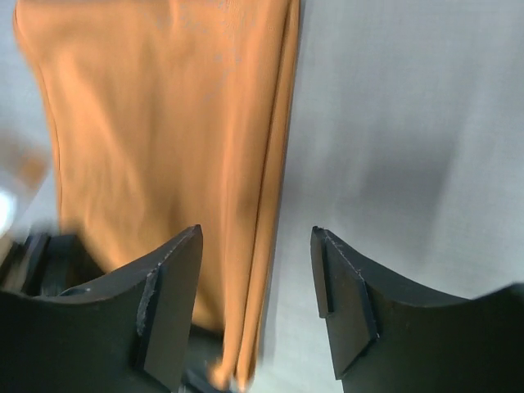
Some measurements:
the cloth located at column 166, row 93 approach depth from fingertips: 4.1 inches
the cloth side relative to gripper (left/right): left
